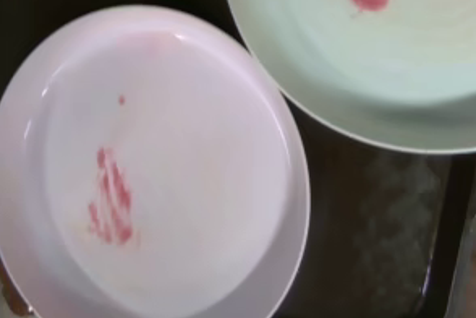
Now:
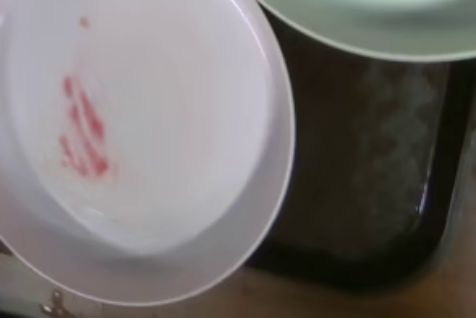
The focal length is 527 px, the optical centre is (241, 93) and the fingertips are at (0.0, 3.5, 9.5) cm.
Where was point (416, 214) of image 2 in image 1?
[420, 296]
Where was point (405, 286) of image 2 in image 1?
out of view
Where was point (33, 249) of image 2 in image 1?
[51, 308]
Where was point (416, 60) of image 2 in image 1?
[421, 152]
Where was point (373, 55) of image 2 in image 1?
[382, 146]
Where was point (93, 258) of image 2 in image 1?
out of view
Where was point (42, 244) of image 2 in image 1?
[61, 304]
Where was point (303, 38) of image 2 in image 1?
[319, 127]
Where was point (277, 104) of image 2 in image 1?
[292, 186]
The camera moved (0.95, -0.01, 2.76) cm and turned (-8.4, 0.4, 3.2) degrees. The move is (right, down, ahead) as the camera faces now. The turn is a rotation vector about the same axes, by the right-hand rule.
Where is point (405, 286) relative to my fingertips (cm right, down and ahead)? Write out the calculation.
Match in image 1: out of view, so can't triangulate
Depth by eye: about 25.2 cm
Right of the camera = (x - centre x) * depth / focal length = (405 - 241) * 25.2 / 527 = 7.8 cm
Down from the camera = (y - centre y) * depth / focal length = (286 - 93) * 25.2 / 527 = 9.2 cm
From the fingertips = (right, down, depth) - fingertips = (7.8, 9.2, 25.2) - (0.0, 3.5, 9.5) = (7.8, 5.7, 15.7) cm
If I closed now, would that point be between the fingertips? no
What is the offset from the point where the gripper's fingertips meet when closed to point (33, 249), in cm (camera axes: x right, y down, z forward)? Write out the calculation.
Match in image 1: (51, 308)
Lens distortion: small
Without the rotation = (51, 308) rotated by (8.4, -0.4, -3.2) degrees = (66, 233)
Shift in x = 66 - 33 = 33 px
Pixels from centre = 66 - 241 = -175 px
Depth = (focal length * move right - pixels from centre * move ahead) / shift = (527 * 0.95 - (-175) * 2.76) / 33 = (500.65 - (-483)) / 33 = 983.65 / 33 = 29.8 cm
Right of the camera = (x - centre x) * depth / focal length = (33 - 241) * 29.8 / 527 = -11.8 cm
Down from the camera = (y - centre y) * depth / focal length = (249 - 93) * 29.8 / 527 = 8.8 cm
From the fingertips = (right, down, depth) - fingertips = (-11.8, 8.8, 29.8) - (0.0, 3.5, 9.5) = (-11.8, 5.3, 20.3) cm
If I closed now, would that point be between the fingertips? no
